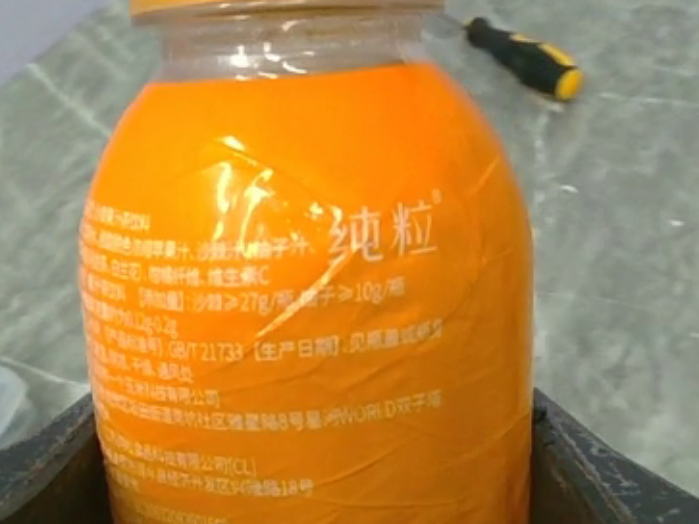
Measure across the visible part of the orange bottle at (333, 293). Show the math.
Physical span ≈ 5.8 cm
Edges: (81, 293), (530, 293)
Span in pixels = 530 - 81 = 449 px
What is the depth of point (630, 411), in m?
0.42
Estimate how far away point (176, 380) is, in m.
0.10
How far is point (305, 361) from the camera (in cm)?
9.4
